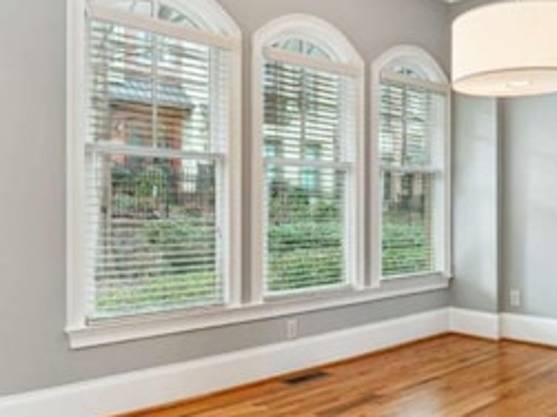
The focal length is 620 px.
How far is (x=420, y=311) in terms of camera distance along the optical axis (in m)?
5.31

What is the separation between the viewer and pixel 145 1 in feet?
11.7

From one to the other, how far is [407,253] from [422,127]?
3.73 feet

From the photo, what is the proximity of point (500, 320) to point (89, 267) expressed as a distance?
3636 millimetres

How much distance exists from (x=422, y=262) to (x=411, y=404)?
2.01 metres

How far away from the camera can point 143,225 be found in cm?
353

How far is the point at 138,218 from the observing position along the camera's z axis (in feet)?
11.5

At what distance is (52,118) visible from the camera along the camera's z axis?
317cm

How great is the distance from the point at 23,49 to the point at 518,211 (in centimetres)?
410

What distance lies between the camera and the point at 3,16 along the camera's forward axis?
302 centimetres

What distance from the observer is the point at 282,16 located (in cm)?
421

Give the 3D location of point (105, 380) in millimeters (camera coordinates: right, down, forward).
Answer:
(-926, 928, 3341)

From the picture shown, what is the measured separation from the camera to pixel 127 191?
136 inches

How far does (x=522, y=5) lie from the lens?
8.11 feet

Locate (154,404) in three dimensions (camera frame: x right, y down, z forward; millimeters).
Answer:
(-700, 1116, 3513)

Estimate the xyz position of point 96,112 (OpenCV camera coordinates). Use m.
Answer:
(-0.96, -0.51, 3.33)

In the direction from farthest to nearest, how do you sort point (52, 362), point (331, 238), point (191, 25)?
point (331, 238) > point (191, 25) > point (52, 362)

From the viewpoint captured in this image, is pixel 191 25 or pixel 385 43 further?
pixel 385 43

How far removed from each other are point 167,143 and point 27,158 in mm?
806

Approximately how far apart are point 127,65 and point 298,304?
196cm

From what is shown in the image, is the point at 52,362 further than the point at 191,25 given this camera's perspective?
No

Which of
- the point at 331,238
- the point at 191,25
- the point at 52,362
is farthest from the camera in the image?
the point at 331,238

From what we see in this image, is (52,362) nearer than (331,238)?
Yes
